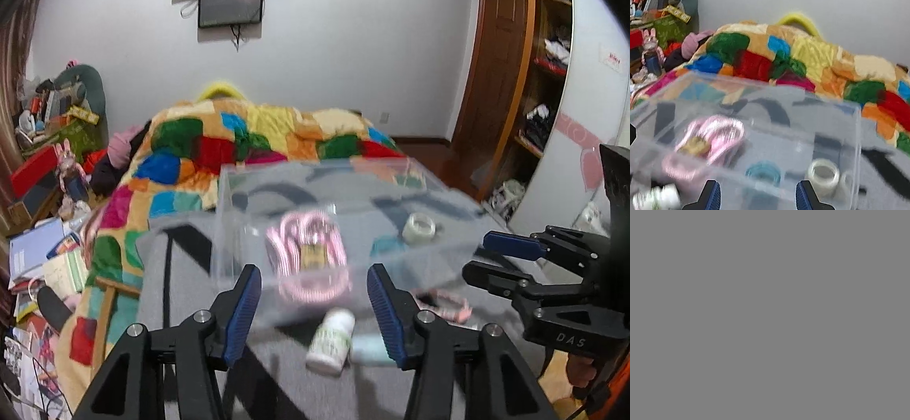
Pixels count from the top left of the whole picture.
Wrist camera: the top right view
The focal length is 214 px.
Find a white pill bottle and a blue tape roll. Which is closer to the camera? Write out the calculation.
White pill bottle: at (656, 200), depth: about 19.3 cm
Blue tape roll: at (763, 172), depth: about 23.7 cm
Comparison: 19.3 < 23.7
Closer to the camera: white pill bottle
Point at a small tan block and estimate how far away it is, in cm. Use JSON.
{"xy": [692, 145], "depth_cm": 24.5}
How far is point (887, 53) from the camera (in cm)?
137.9
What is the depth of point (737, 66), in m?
0.725
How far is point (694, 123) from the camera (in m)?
0.288
